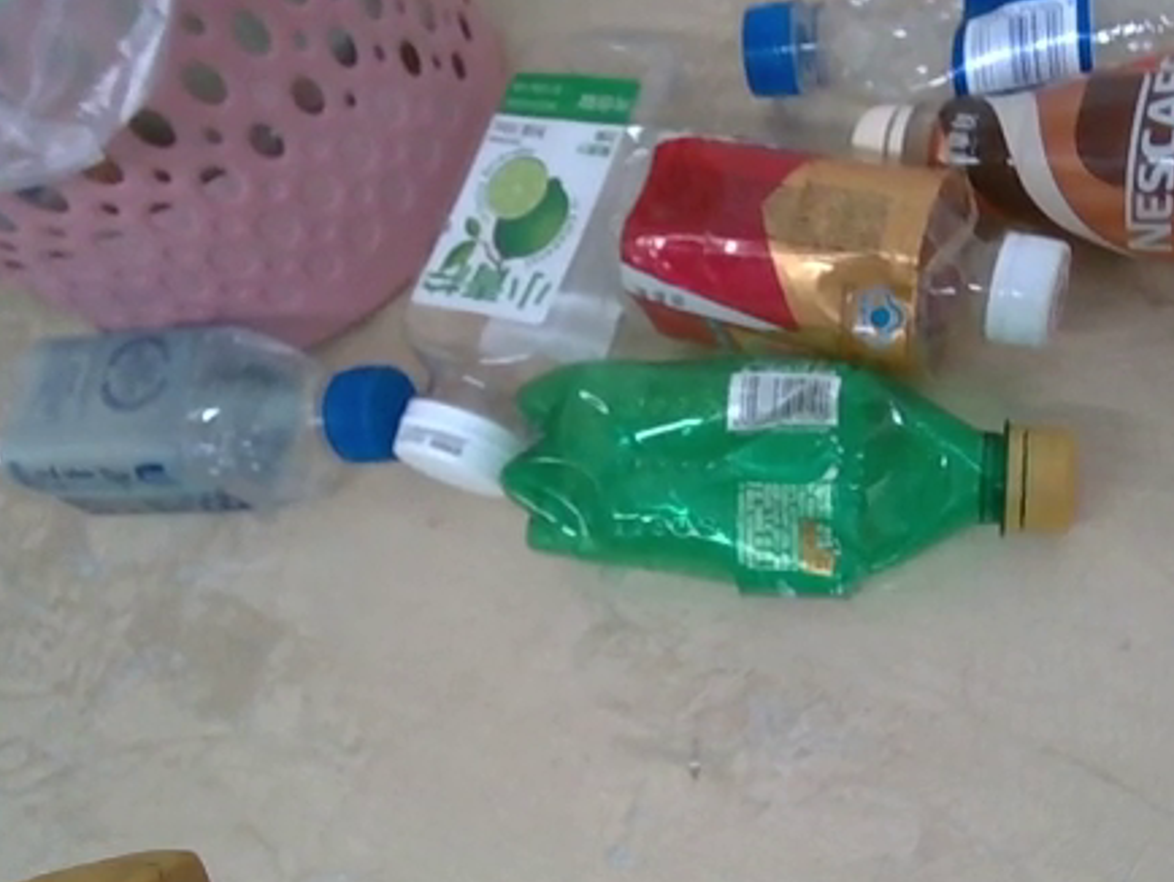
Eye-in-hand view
[request] Of the two sideways gaps around the red-label bottle at <799, 244>, is the gap to the left border the larger one?
A: yes
B: no
[reply] A
[request] Would the centre of the photo get closer to the red-label bottle at <799, 244> if the red-label bottle at <799, 244> were nudged slightly rightward?
A: yes
B: no
[reply] B
[request] If we want the lime-label bottle at <515, 215> and the crushed green bottle at <745, 482> less likely to touch, which way should the lime-label bottle at <515, 215> be nudged sideways in the picture, left or right?
A: right
B: left
[reply] B
[request] A crop window is centered on the lime-label bottle at <515, 215>. To re-center it on the crushed green bottle at <745, 482>, which way should it slide, right or left?
A: left
B: right
[reply] B
